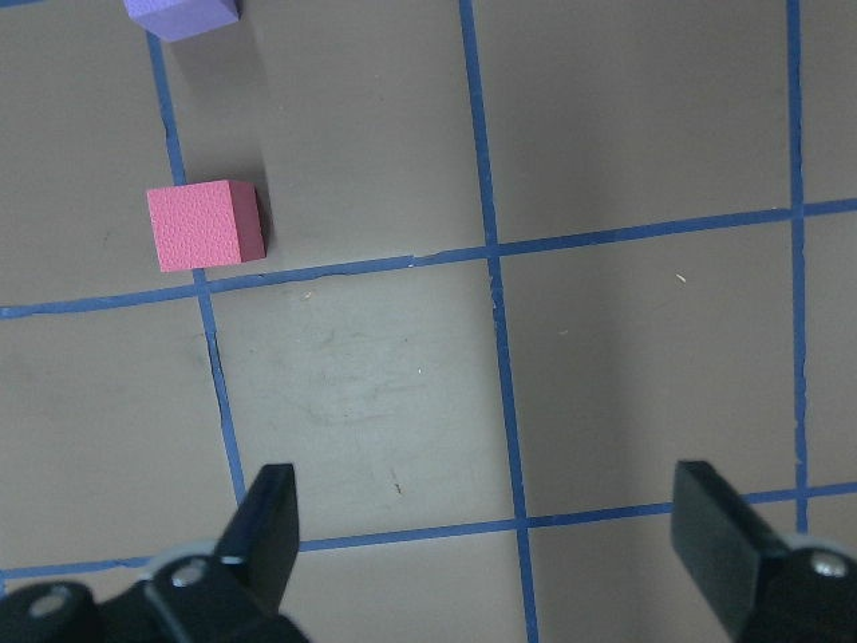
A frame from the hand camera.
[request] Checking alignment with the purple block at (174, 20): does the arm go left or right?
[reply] left
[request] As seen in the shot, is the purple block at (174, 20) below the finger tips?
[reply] no
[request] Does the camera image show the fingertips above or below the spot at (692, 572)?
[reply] above
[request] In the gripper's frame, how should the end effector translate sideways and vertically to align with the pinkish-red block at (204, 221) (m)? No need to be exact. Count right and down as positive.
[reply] -0.18, -0.05
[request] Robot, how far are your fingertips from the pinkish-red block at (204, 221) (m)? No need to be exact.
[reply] 0.35
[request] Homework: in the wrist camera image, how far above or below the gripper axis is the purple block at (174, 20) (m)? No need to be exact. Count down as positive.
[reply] -0.19
